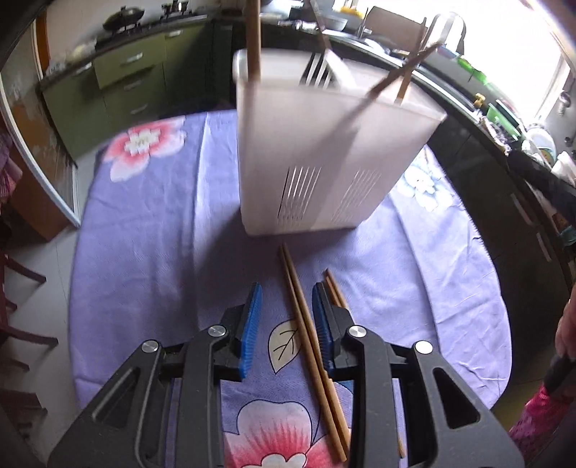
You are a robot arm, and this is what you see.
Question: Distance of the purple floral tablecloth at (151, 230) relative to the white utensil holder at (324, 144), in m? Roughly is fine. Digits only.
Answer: 0.19

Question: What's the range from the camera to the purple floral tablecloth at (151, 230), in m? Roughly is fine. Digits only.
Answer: 0.21

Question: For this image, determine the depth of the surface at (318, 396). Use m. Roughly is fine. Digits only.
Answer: 0.15

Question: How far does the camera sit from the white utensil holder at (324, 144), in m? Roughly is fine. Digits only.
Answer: 0.13

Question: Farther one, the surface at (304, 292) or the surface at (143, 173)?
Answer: surface at (143, 173)

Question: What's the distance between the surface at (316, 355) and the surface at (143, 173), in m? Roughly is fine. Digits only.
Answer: 0.30

